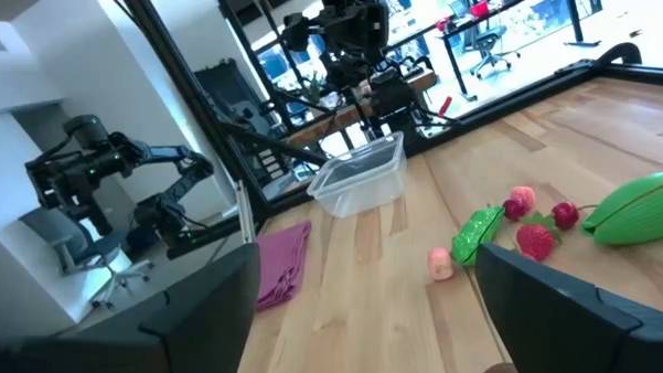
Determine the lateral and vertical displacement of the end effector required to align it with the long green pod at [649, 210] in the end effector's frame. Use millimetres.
right: 226 mm, then down: 51 mm
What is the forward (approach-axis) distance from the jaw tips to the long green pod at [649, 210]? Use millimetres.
roughly 159 mm
